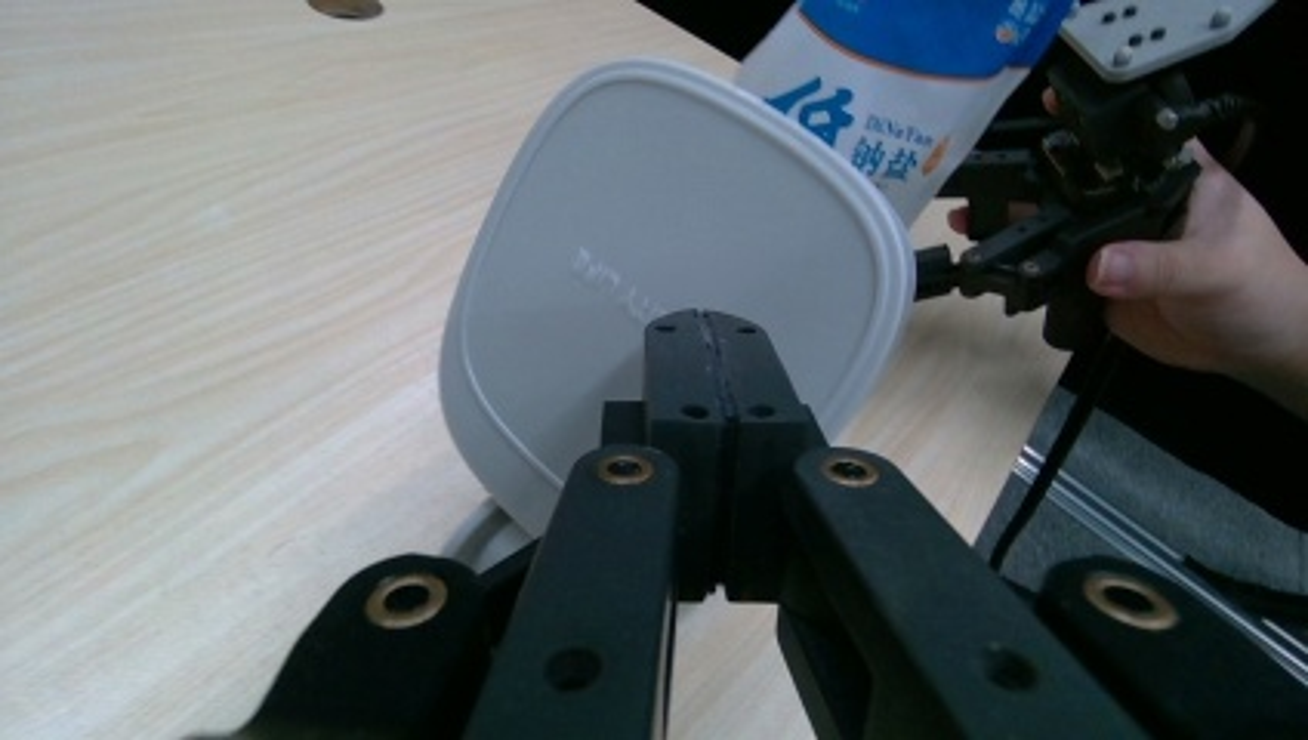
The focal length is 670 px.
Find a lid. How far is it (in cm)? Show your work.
Pixel: (680, 205)
Edges: (525, 525), (792, 125)
Apparent size = √((792 - 525)² + (525 - 125)²) = 481 px
Real size ≈ 9.0 cm
Distance = focal length × real size / apparent size = 670 × 9.0 / 481 = 12.5 cm
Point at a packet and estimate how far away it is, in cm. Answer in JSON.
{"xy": [893, 72], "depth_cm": 24.5}
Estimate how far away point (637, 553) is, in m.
0.06
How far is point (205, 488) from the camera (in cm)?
21.8
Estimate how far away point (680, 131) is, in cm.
12.3
